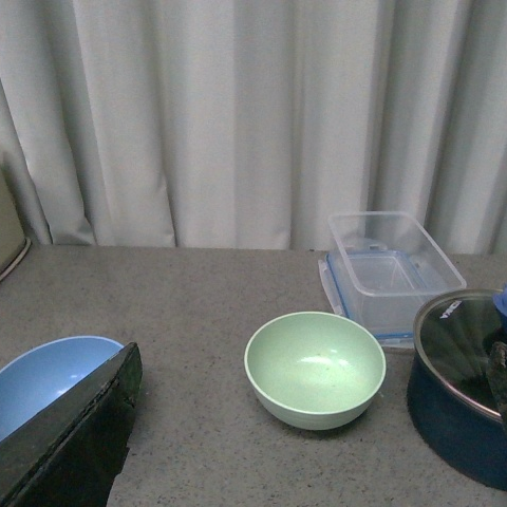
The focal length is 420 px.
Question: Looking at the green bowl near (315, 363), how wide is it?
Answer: About 0.130 meters.

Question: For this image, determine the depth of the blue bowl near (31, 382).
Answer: About 0.407 meters.

